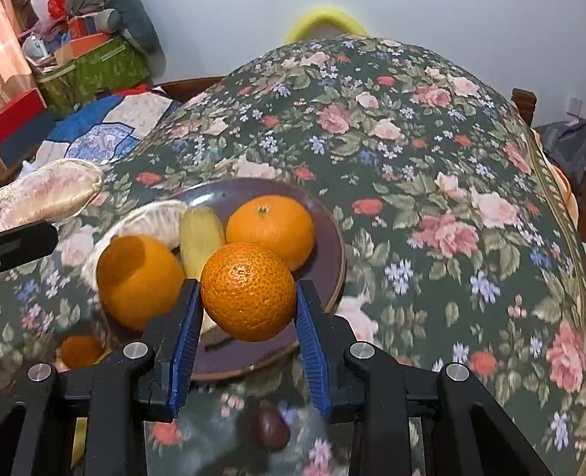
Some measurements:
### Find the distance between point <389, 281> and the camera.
About 0.228 m.

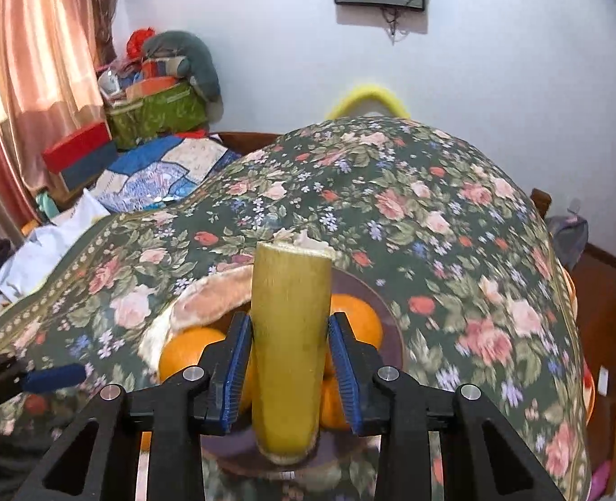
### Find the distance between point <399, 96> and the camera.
About 1.135 m.

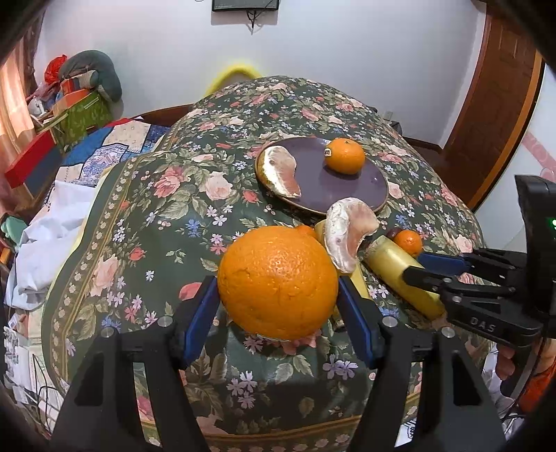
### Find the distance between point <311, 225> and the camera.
About 0.246 m.

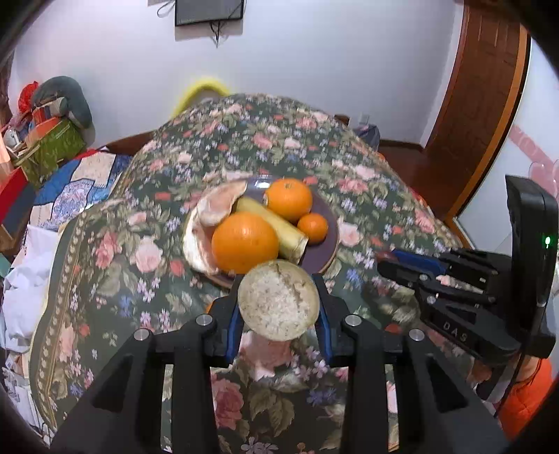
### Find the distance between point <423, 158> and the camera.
About 1.858 m.

